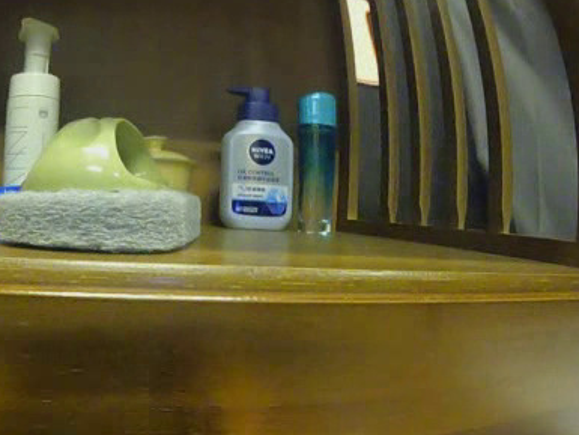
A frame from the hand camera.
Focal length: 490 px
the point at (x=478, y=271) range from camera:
18.0 cm
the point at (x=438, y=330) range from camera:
16.2 cm
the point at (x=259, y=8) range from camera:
52.4 cm
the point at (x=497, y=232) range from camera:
31.6 cm
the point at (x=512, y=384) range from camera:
17.9 cm
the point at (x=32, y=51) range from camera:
35.2 cm
